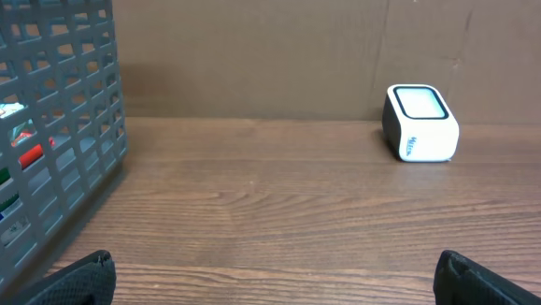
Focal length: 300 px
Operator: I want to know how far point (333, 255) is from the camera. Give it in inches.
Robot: Roughly 12.2 inches.
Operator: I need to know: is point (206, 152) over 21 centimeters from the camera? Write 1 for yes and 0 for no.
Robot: 1
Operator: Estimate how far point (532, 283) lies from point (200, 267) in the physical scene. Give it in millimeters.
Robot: They're about 317 millimeters apart.
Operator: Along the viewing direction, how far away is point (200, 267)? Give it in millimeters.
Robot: Close to 297 millimeters.
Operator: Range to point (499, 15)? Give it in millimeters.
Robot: The camera is 520 millimeters from point (499, 15).
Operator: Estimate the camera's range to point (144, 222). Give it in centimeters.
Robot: 35.3 centimeters, roughly.
